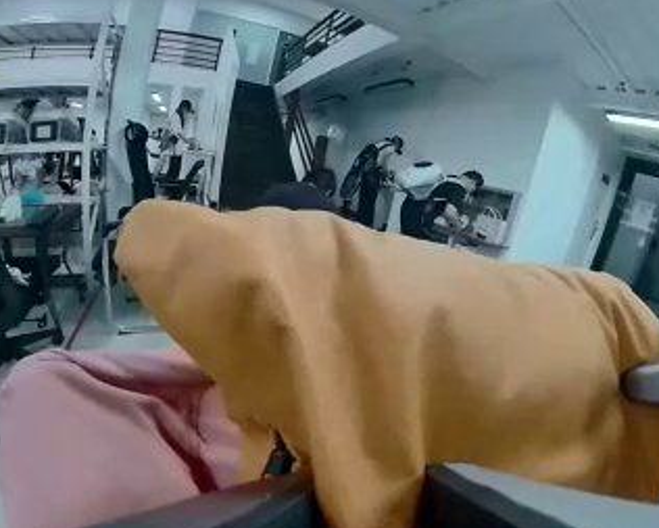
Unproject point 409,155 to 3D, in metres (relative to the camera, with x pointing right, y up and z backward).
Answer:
(1.138, 1.623, -4.505)

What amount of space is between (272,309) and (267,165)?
600.0cm

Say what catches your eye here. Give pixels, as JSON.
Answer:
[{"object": "orange fabric", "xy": [405, 351]}]

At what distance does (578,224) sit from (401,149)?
9.074 feet

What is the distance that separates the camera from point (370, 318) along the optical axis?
0.102 meters

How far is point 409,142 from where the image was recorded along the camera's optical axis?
4496mm

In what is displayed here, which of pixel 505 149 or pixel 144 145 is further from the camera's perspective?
pixel 505 149

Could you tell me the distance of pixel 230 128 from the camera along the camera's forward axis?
4673 millimetres

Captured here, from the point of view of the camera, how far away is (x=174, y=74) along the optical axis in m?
6.277

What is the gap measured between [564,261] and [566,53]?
2.695 metres

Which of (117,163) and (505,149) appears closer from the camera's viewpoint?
(117,163)

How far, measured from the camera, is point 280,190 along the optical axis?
1.713m

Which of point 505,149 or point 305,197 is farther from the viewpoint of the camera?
point 505,149

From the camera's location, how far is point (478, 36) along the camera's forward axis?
2748mm

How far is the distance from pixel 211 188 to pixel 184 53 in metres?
4.167

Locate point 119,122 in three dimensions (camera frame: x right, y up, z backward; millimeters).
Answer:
(-1615, 1121, -2215)

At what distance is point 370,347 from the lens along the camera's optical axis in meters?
0.099

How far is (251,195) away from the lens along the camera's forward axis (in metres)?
5.178
